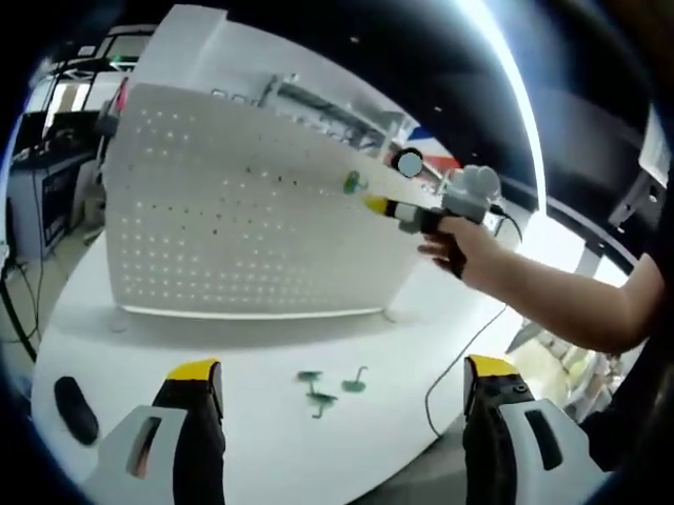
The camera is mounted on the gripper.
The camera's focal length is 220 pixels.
What depth would a depth sensor at the camera report for the point at (381, 374)? [centimetres]
Answer: Roughly 41.7 centimetres
What depth would a depth sensor at the camera report for the point at (495, 282)? [centimetres]
Answer: Roughly 20.3 centimetres
What depth would a depth sensor at the camera report for the point at (523, 207)? [centimetres]
Answer: Roughly 393.5 centimetres
What depth would a depth sensor at the camera report for the point at (495, 259)? [centimetres]
Answer: Roughly 20.4 centimetres
What depth would a depth sensor at the camera report for the point at (362, 416)? [centimetres]
Answer: Roughly 30.6 centimetres
What depth would a depth sensor at the camera report for the point at (263, 93)? [centimetres]
Answer: Roughly 201.1 centimetres
If you measured straight from the point at (362, 416) to the point at (495, 259) with a ruler, what would you get? [centimetres]
Answer: Roughly 31.3 centimetres
Could you check if the point at (242, 354) is closer to the camera than 20 centimetres? Yes or no?
Answer: No
